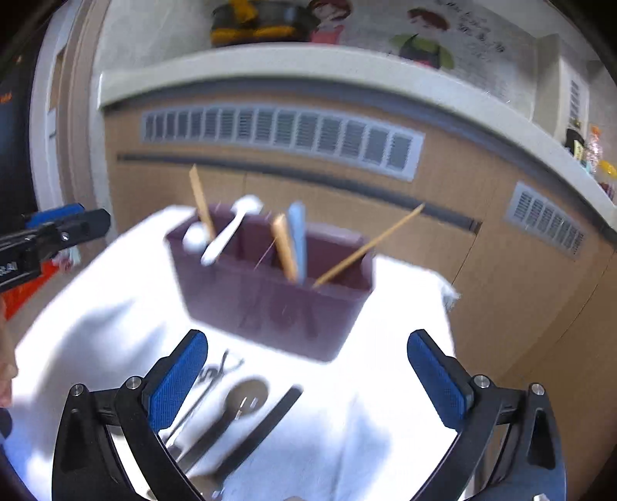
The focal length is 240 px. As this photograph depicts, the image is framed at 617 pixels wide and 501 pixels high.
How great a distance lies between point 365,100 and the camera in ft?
0.963

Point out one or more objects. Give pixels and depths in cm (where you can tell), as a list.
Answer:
- metal slotted spoon (247, 397): 18.8 cm
- white spoon (228, 235): 20.6 cm
- dark maroon utensil holder (270, 301): 19.0 cm
- thin wooden stick (370, 243)
- dark stick (270, 424): 16.9 cm
- white cloth (116, 308): 22.8 cm

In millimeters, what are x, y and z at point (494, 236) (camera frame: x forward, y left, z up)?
(338, -347, 46)

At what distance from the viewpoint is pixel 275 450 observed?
0.150 m

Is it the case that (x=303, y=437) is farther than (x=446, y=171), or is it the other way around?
(x=446, y=171)

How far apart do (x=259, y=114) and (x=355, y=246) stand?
291 millimetres

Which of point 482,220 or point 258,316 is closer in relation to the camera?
point 258,316

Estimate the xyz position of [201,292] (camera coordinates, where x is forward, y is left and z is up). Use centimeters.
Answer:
(20.9, 10.1, -2.9)

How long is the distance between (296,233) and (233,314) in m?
0.099

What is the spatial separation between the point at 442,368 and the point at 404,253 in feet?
1.202

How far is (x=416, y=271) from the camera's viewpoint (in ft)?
1.310

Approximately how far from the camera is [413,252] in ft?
1.323

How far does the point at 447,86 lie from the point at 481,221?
238 mm

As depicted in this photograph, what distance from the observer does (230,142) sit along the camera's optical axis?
0.381 metres

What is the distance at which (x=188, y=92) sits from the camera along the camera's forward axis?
33.8 cm

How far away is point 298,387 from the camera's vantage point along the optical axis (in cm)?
20.4

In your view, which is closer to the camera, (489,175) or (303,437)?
(303,437)

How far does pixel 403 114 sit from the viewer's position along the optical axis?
289 millimetres
